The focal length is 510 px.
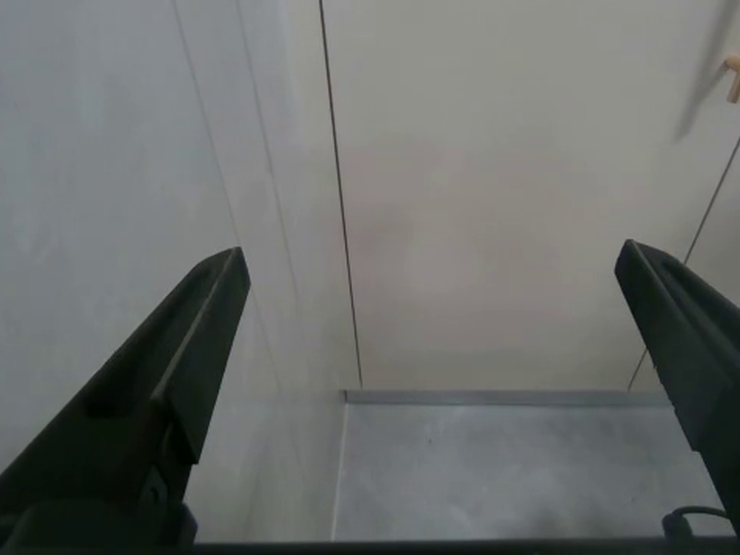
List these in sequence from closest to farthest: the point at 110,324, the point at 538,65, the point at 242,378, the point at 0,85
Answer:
the point at 0,85 < the point at 110,324 < the point at 242,378 < the point at 538,65

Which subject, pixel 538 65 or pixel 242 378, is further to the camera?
pixel 538 65

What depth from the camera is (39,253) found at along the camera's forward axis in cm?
17.0

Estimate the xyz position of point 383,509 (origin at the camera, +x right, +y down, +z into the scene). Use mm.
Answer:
(19, 337, 720)

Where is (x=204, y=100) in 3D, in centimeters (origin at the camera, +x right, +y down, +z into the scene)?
(-9.4, -10.0, 28.9)

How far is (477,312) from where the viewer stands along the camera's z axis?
68.1cm

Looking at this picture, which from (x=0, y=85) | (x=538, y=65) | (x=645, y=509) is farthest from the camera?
(x=645, y=509)

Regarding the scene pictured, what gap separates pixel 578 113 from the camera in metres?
0.497

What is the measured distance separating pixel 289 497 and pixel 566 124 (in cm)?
46.2

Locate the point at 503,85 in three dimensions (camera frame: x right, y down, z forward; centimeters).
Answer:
(13.1, -18.9, 48.4)

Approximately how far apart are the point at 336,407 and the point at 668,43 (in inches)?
23.91

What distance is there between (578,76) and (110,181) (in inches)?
17.18

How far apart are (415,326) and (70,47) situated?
56.6cm

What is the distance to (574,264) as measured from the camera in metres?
0.617

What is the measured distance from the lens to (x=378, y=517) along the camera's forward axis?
71.4 cm

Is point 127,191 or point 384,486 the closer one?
point 127,191

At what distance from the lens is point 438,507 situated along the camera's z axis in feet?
2.357

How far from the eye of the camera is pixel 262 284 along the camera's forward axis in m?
0.395

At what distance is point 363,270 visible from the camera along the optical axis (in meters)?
0.625

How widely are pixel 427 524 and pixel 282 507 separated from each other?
32.4 centimetres

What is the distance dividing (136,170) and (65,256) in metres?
0.057

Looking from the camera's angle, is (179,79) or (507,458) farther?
(507,458)

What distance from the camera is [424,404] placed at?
2.729 feet
